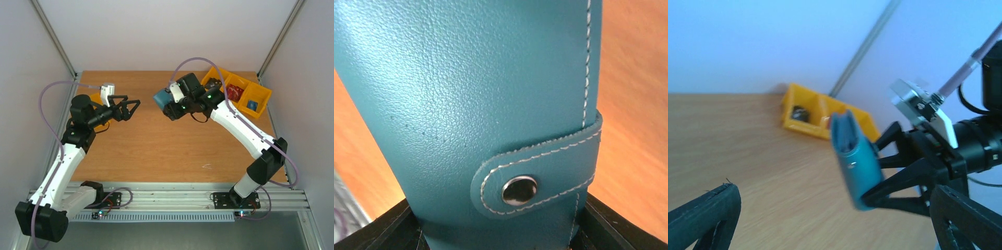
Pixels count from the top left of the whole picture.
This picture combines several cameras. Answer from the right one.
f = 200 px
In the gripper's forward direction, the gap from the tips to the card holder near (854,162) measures 8.8 centimeters.
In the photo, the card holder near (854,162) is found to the right of the gripper.
